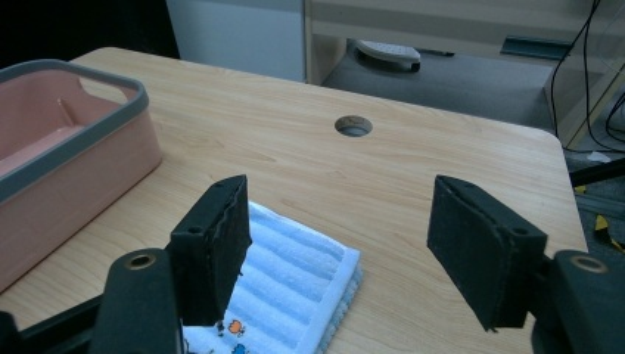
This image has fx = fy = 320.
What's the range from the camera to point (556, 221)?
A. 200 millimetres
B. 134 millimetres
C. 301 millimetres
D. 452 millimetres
C
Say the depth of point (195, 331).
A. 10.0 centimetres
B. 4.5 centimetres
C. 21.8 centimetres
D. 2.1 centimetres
C
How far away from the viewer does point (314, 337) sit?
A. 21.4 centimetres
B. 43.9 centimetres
A
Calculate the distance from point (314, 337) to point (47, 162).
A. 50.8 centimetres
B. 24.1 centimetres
B
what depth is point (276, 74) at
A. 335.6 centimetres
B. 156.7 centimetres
B
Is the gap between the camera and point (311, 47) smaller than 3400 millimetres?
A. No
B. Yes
B
